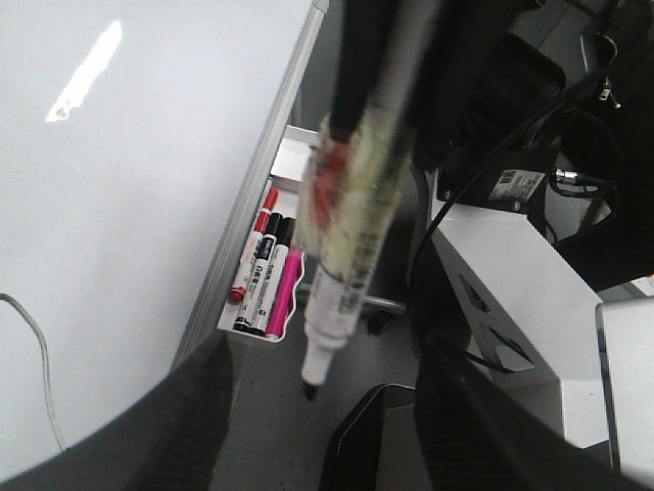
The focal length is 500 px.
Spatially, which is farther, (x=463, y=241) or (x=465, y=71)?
(x=463, y=241)

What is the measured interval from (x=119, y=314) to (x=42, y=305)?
0.138 ft

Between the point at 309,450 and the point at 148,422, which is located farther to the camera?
the point at 309,450

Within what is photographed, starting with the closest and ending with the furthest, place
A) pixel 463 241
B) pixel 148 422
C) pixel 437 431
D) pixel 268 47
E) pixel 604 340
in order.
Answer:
pixel 148 422
pixel 437 431
pixel 604 340
pixel 268 47
pixel 463 241

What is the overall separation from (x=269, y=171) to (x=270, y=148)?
2.3cm

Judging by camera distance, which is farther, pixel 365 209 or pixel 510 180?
pixel 510 180

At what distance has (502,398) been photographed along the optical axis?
0.086 metres

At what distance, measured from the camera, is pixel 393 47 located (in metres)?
0.111

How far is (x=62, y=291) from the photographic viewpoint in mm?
275

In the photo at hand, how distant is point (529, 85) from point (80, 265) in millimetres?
341

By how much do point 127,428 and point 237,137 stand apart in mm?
348

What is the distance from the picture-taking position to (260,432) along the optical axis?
1093 millimetres

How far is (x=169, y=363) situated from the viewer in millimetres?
313

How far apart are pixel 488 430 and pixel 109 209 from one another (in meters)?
0.281

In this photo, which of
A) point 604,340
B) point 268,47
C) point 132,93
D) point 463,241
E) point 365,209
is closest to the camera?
point 365,209

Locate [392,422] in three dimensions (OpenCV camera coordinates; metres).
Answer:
(0.124, 0.376, 0.964)

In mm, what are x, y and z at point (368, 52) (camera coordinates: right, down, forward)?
(8, -36, 105)

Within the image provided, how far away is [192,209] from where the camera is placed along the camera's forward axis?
35.4 cm

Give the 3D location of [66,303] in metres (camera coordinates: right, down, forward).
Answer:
(-0.141, 0.042, 0.275)

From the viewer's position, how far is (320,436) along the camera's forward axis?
109.6 centimetres

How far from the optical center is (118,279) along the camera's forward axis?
0.986ft

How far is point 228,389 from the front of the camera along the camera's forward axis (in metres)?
0.104

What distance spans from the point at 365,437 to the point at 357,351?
0.232 meters
